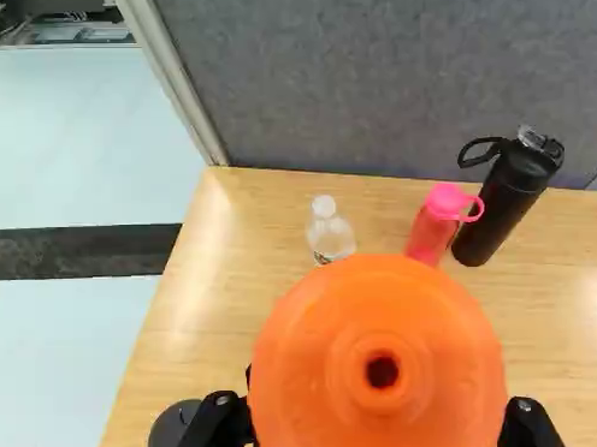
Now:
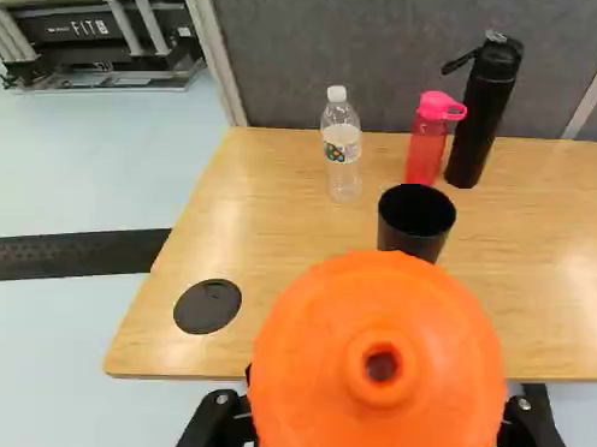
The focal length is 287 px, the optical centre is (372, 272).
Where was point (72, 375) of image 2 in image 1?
[70, 386]
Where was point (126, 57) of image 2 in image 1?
[100, 6]
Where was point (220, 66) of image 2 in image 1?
[187, 102]
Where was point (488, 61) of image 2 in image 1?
[515, 169]
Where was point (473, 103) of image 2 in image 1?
[492, 199]
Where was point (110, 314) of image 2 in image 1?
[101, 321]
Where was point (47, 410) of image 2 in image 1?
[49, 421]
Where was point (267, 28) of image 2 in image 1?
[241, 64]
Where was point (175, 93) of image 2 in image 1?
hidden
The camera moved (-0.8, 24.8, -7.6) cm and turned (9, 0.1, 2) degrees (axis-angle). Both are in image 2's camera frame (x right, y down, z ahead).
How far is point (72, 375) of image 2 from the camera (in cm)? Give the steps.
Match in image 1: (70, 386)
Lens distortion: too large to triangulate
Estimated depth ≈ 105.4 cm
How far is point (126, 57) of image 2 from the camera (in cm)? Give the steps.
Match in image 1: (100, 6)
Lens distortion: too large to triangulate
Estimated depth ≈ 222.8 cm
